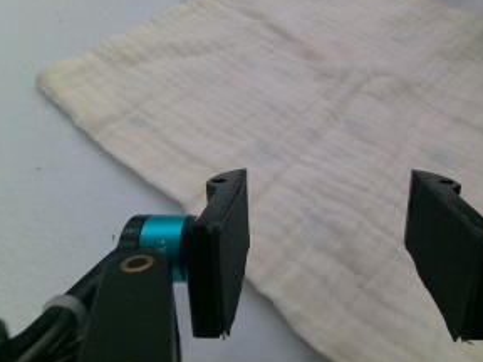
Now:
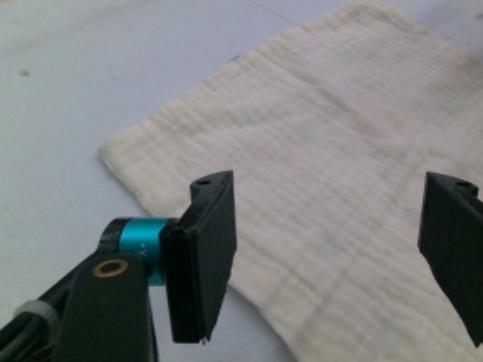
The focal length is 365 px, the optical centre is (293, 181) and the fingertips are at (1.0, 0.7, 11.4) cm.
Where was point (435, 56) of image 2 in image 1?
out of view
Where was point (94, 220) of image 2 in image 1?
[29, 139]
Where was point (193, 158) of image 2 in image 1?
[132, 83]
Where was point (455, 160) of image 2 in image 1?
[400, 79]
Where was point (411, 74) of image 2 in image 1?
[363, 10]
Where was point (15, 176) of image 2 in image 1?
out of view
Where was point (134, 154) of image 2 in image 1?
[72, 80]
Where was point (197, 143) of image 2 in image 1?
[137, 71]
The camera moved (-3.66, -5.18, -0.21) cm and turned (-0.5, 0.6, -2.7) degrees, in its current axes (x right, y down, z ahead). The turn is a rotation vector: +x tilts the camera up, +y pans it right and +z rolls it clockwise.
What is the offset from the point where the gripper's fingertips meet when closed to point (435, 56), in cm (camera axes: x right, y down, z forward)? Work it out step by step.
In image 1: out of view, so can't triangulate
Depth ≈ 32.0 cm
Right of the camera = (x - centre x) · depth / focal length = (435 - 293) · 32.0 / 365 = 12.4 cm
Down from the camera = (y - centre y) · depth / focal length = (56 - 181) · 32.0 / 365 = -11.0 cm
Offset = (right, down, depth) - fingertips = (12.4, -11.0, 32.0) - (1.0, 0.7, 11.4) = (11.4, -11.7, 20.6) cm
Would closing now pinch that exact spot? no
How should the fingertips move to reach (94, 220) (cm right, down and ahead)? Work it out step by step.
In image 1: (29, 139)
Lens distortion: small
With the camera's turn undone = (29, 139) rotated by (0.5, -0.6, 2.7) degrees = (25, 123)
Parallax in y = 123 - 220 = -97 px
Pixels from centre = 123 - 181 = -58 px
Depth = (focal length · move down - pixels from centre · move ahead) / parallax = (365 · (-5.18) - (-58) · (-0.21)) / (-97) = (-1890.7 - 12.18) / (-97) = -1902.88 / (-97) = 19.6 cm
Right of the camera = (x - centre x) · depth / focal length = (94 - 293) · 19.6 / 365 = -10.7 cm
Down from the camera = (y - centre y) · depth / focal length = (220 - 181) · 19.6 / 365 = 2.1 cm
Offset = (right, down, depth) - fingertips = (-10.7, 2.1, 19.6) - (1.0, 0.7, 11.4) = (-11.7, 1.4, 8.2) cm
Would closing now pinch that exact spot? no
